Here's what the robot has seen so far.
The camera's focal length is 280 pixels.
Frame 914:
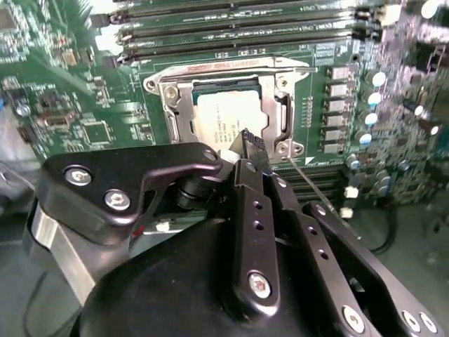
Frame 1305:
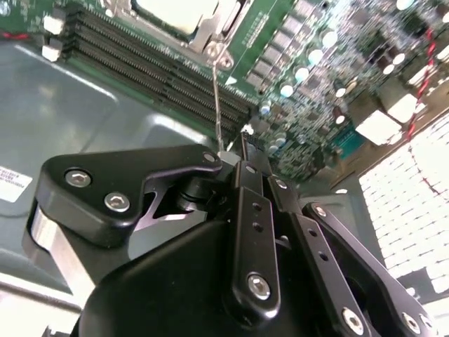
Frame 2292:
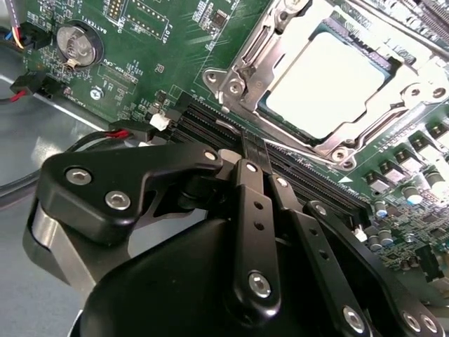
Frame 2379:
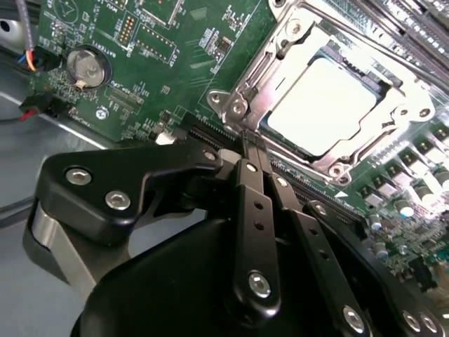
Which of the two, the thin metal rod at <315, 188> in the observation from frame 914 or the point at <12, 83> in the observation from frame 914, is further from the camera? The thin metal rod at <315, 188> in the observation from frame 914.
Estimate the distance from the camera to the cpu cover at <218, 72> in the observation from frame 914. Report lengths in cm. Approximately 17 cm.
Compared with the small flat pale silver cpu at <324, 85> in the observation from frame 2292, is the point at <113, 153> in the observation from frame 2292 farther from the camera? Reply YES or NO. NO.
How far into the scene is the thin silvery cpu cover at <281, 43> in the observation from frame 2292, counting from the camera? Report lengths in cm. Approximately 12 cm.
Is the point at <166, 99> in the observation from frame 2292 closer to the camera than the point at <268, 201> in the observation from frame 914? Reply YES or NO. NO.
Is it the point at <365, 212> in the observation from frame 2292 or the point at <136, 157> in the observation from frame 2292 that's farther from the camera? The point at <365, 212> in the observation from frame 2292.
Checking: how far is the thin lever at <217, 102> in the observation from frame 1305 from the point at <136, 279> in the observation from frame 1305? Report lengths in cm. Approximately 16 cm.
